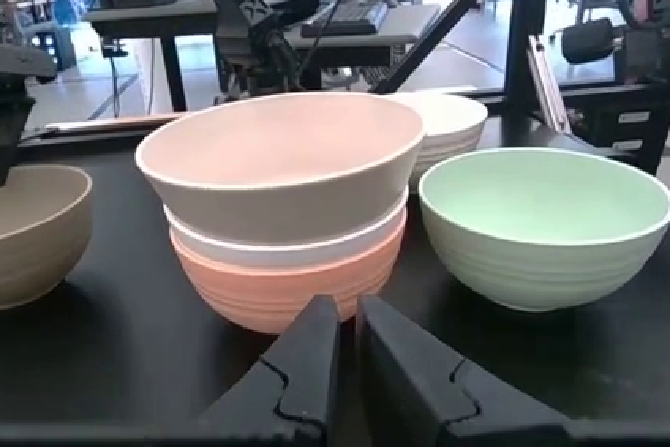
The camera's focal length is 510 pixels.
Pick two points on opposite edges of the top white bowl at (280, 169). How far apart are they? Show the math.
Real size ~ 13.5 cm
Edge pixels: (151, 184), (415, 155)
Size in the image = sqrt((415 - 151)**2 + (184 - 155)**2) = 266 px
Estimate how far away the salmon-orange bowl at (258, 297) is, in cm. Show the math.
Real size ~ 11.6 cm
Edge pixels: (194, 285), (392, 269)
Size in the image = sqrt((392 - 194)**2 + (285 - 269)**2) = 199 px
Depth = focal length * real size / size in the image = 510 * 11.6 / 199 = 29.7 cm
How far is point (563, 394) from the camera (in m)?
0.283
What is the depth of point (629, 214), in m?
0.333
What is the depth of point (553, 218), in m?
0.385
